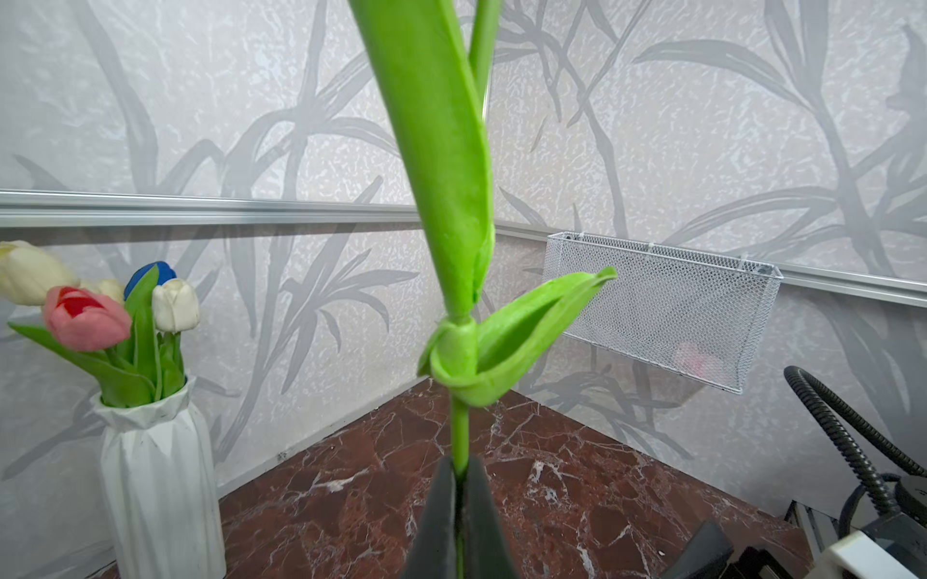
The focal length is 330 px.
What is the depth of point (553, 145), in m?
0.716
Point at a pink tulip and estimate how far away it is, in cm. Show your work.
Location: (88, 322)
Endpoints: (78, 351), (94, 293)
Apparent span = sqrt((94 - 78)^2 + (351 - 293)^2) = 60 px
Physical span: about 3.6 cm
Depth = focal length * physical span / apparent span = 330 * 3.6 / 60 = 19.8 cm
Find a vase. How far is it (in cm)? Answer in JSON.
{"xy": [156, 455], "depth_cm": 28.9}
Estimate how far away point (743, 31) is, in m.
0.513
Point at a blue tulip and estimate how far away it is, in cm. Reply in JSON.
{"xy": [165, 274], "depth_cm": 30.1}
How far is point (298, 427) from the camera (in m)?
0.600
